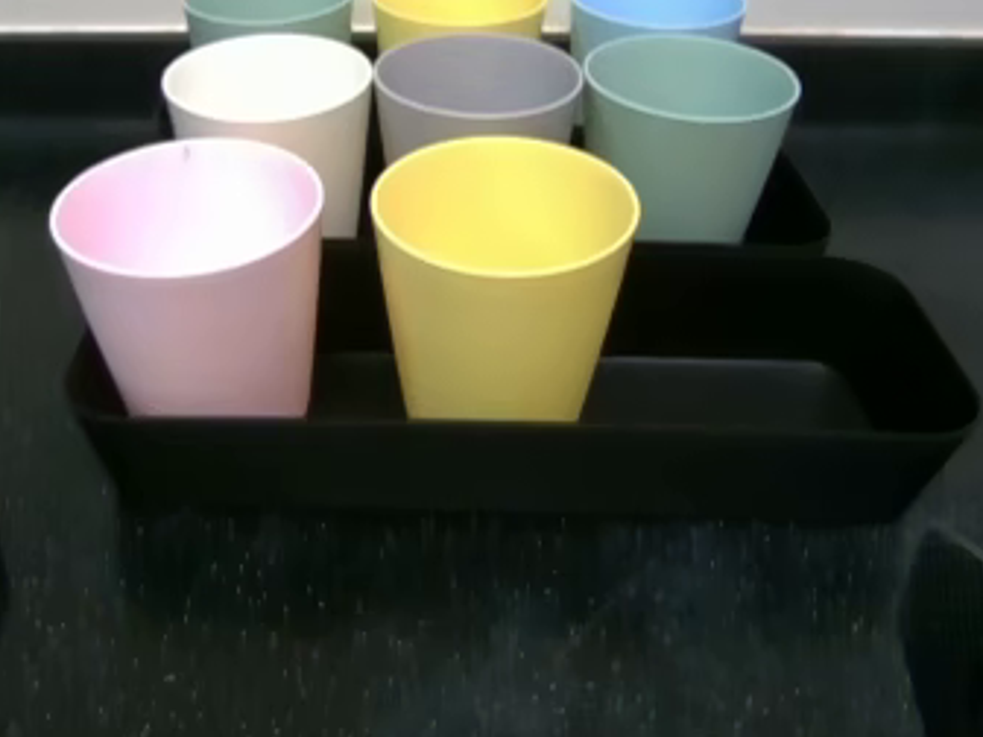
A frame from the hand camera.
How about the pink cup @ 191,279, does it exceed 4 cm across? Yep
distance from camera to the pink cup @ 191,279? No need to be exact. 25 cm
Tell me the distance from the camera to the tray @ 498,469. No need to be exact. 27 cm
